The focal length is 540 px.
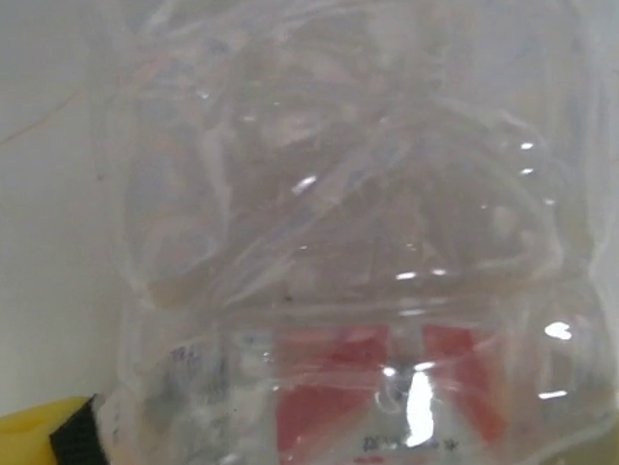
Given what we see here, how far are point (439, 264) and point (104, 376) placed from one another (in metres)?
0.070

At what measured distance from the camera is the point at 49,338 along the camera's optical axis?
0.355 ft

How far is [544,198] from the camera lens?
0.104 meters

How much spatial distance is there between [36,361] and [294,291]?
55 millimetres

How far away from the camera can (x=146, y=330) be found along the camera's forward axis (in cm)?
10.7

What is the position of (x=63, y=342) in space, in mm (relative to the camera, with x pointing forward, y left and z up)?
(108, 50, -22)

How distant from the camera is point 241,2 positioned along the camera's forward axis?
10.2 cm

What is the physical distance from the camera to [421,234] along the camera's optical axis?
10.2cm

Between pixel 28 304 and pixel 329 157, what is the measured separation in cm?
6.7

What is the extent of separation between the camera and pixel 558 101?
10.3 cm

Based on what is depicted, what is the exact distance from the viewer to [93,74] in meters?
0.103

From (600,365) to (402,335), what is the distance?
4.2 cm

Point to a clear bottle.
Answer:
(349, 168)

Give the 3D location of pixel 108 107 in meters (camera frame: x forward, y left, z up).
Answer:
(0.104, 0.039, 0.024)

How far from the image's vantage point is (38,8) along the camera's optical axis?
0.335 feet
